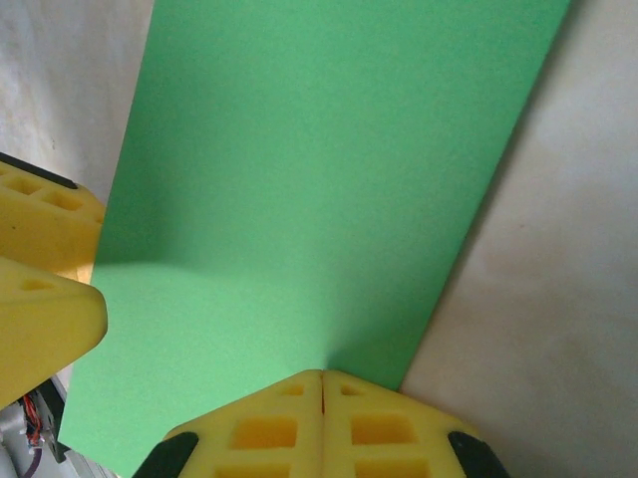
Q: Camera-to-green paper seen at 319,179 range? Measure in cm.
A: Around 7.9 cm.
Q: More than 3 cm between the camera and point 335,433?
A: Yep.
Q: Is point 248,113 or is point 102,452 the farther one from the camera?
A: Point 102,452.
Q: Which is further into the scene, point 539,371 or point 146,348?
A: Point 146,348.
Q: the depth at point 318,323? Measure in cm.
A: Around 8.6 cm.
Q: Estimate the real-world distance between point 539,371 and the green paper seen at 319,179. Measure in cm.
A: Around 5.1 cm.
